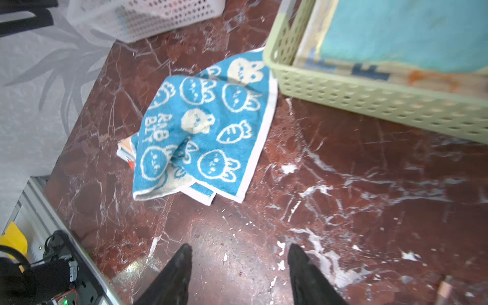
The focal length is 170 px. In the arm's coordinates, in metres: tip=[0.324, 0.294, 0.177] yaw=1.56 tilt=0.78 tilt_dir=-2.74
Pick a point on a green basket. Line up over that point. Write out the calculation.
Green basket: at (348, 90)
Going straight down, the gripper lands at: (279, 217)
Error right in the picture ≈ 0.092 m
Error up in the picture ≈ 0.133 m
Picture right, in the arm's axes = (cos(yaw), sin(yaw)) = (cos(1.56), sin(1.56)) = (0.011, 1.000)
Picture up, in the arm's axes = (-sin(yaw), cos(yaw)) = (-1.000, 0.011)
Move = error right × picture right + error up × picture up = 0.092 × (0.011, 1.000) + 0.133 × (-1.000, 0.011) = (-0.132, 0.093) m
Goal = tip + move = (0.324, 0.294) + (-0.132, 0.093) = (0.192, 0.387) m
Distance to move = √((-0.132)² + 0.093²) = 0.161 m
Lined up before moving (within 0.02 m)? 0.161 ≥ 0.02, so no
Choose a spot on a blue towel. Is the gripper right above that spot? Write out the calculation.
Blue towel: at (199, 140)
Going straight down, the gripper lands at: (279, 217)
Error right in the picture ≈ -0.128 m
Error up in the picture ≈ 0.118 m
Picture right, in the arm's axes = (cos(yaw), sin(yaw)) = (cos(1.56), sin(1.56)) = (0.011, 1.000)
Picture up, in the arm's axes = (-sin(yaw), cos(yaw)) = (-1.000, 0.011)
Move = error right × picture right + error up × picture up = -0.128 × (0.011, 1.000) + 0.118 × (-1.000, 0.011) = (-0.119, -0.127) m
Goal = tip + move = (0.324, 0.294) + (-0.119, -0.127) = (0.205, 0.167) m
Distance to move = √((-0.119)² + (-0.127)²) = 0.174 m
Lined up (within 0.02 m)? 0.174 ≥ 0.02, so no
